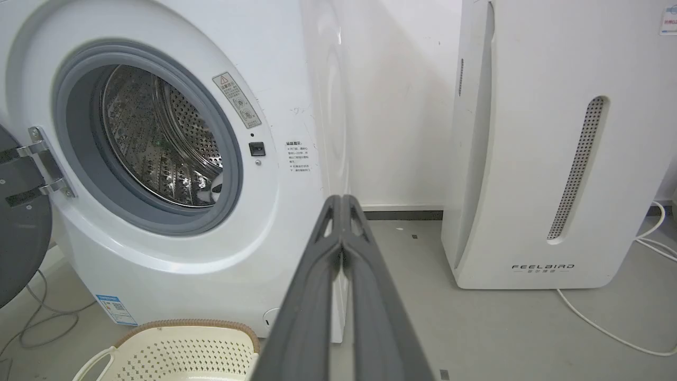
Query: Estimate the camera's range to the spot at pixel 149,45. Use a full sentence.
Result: The spot at pixel 149,45 appears at a camera distance of 13.7 in.
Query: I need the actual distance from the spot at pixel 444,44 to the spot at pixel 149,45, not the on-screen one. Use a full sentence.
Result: The spot at pixel 444,44 and the spot at pixel 149,45 sit about 27.9 in from each other.
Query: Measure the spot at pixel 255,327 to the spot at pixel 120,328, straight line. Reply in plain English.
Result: Straight-line distance, the spot at pixel 255,327 to the spot at pixel 120,328: 16.6 in.
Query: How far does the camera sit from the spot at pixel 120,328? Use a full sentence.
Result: The camera is separated from the spot at pixel 120,328 by 26.6 in.
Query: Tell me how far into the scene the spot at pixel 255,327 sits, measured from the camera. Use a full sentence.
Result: The image puts the spot at pixel 255,327 at a depth of 22.6 in.
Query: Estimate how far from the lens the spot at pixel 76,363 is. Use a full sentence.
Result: Seen from the camera, the spot at pixel 76,363 lies at a depth of 23.3 in.
